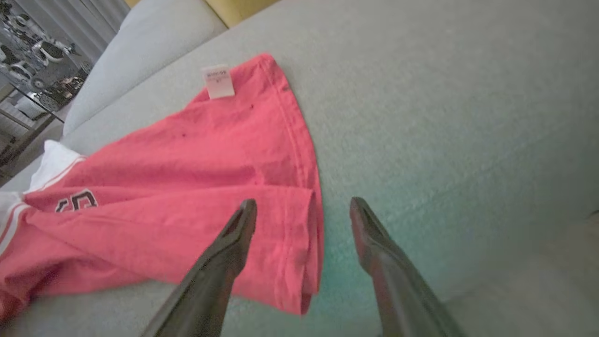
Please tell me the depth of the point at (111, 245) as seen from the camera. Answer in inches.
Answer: about 6.8 inches
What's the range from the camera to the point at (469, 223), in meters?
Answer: about 0.149 meters
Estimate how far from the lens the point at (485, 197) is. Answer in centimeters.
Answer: about 14.6 centimeters
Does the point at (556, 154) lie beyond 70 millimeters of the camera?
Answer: yes
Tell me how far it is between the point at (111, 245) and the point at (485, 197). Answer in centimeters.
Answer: about 26.8 centimeters
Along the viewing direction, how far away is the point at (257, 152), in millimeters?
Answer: about 186 millimeters
